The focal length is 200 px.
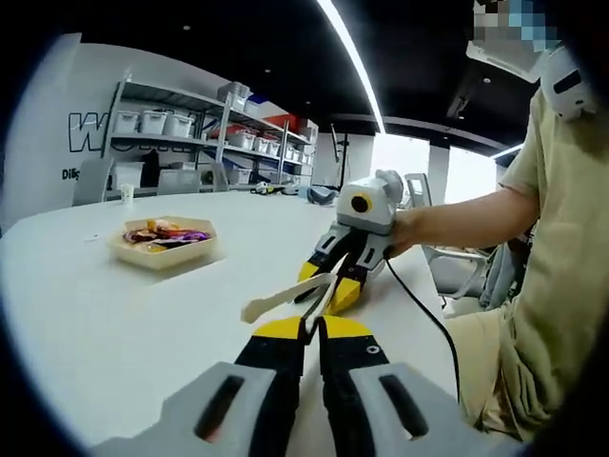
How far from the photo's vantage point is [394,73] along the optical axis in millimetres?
2335

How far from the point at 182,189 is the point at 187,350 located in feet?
6.752

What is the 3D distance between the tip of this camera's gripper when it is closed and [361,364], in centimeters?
6.7

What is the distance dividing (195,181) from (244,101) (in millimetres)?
1563

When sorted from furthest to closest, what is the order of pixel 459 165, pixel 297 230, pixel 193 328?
pixel 459 165 > pixel 297 230 > pixel 193 328

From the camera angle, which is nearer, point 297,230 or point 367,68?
point 297,230

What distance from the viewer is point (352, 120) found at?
5013 mm

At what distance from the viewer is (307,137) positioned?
177.03 inches

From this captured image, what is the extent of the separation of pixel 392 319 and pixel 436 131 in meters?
5.874

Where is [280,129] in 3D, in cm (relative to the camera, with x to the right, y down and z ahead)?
(-52.8, -181.0, 336.4)

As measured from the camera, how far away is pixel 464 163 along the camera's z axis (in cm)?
400.9

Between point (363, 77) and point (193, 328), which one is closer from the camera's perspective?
point (193, 328)

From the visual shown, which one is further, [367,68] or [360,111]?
[360,111]

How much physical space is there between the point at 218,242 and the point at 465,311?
6.861ft

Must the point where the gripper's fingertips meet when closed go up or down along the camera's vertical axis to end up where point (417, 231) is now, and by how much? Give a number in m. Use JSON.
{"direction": "up", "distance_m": 0.045}

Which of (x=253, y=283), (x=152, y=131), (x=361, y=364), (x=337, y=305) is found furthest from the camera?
(x=152, y=131)

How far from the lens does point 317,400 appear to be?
97 mm

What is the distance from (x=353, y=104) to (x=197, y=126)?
3.359 metres

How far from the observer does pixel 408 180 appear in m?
1.026

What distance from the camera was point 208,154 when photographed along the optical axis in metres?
2.727

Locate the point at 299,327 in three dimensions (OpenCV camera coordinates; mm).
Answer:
(-5, 52, 97)

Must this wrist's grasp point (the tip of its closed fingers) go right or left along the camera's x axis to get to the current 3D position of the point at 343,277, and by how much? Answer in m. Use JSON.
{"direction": "right", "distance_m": 0.041}

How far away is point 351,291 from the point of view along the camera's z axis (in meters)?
0.203

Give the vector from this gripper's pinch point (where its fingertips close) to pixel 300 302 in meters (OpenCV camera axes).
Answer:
(-0.007, 0.032, 0.091)

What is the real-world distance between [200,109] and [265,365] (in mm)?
3210

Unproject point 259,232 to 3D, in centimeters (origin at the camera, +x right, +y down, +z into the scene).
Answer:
(-11.6, 1.0, 46.1)

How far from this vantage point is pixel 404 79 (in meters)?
2.412
